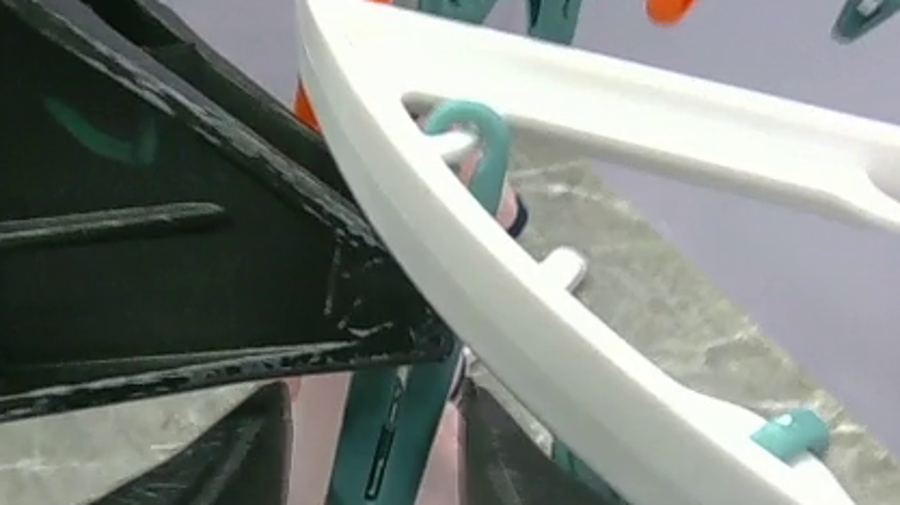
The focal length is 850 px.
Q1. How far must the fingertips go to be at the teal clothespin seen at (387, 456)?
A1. about 0.5 inches

